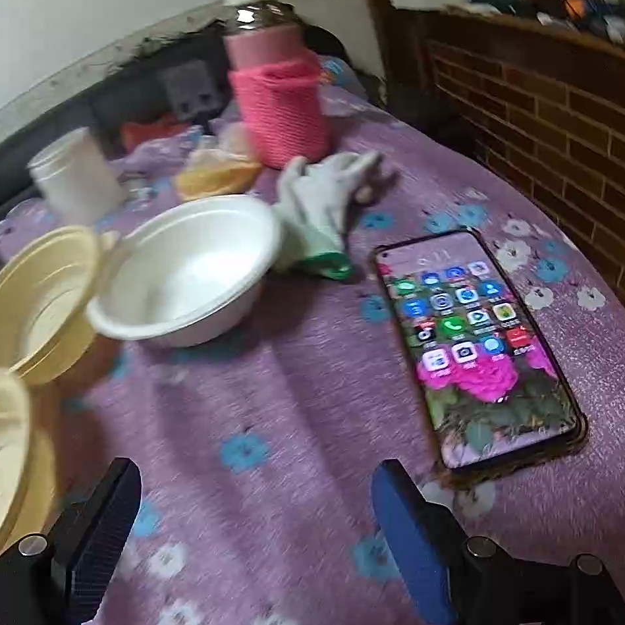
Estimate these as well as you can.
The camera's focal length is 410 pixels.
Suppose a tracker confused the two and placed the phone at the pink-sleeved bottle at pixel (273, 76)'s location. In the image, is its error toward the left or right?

left

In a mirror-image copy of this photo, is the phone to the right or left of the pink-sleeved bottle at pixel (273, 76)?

left

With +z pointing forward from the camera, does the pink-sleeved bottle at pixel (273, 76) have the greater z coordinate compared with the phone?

yes

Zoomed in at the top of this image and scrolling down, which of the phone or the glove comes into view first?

the glove

